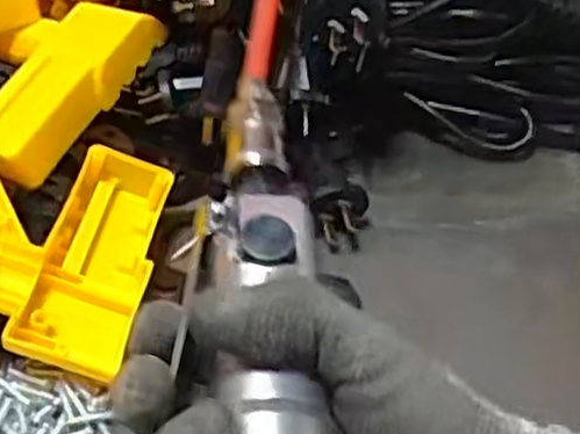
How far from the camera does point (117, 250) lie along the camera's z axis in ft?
1.35

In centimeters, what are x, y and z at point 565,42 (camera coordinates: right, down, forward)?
(14.3, -9.1, 45.4)

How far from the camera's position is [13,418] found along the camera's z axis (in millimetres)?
351

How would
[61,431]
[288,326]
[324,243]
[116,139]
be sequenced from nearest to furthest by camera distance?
[288,326], [61,431], [324,243], [116,139]

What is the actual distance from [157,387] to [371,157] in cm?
24.6

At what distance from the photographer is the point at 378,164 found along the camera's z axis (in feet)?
1.52

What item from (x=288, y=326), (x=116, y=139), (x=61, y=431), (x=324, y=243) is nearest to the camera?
(x=288, y=326)

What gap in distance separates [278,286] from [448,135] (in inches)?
9.54

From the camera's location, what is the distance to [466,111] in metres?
0.47

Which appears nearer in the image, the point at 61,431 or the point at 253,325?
the point at 253,325

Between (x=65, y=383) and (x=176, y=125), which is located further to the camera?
(x=176, y=125)

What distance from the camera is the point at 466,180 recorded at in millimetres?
453

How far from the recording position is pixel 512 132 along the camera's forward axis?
465 millimetres

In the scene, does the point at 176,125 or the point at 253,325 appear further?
the point at 176,125

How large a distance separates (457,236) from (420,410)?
18.1 centimetres

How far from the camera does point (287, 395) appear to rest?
9.99 inches

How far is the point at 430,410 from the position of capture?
0.824 feet

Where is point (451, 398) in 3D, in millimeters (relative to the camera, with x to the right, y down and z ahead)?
(47, 53, 255)

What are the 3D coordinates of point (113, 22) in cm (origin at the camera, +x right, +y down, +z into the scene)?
(-9.4, -10.3, 45.2)

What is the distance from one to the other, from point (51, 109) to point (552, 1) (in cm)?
25.7

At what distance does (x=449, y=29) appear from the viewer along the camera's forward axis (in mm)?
446

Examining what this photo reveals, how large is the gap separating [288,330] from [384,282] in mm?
177

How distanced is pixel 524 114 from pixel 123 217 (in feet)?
0.70
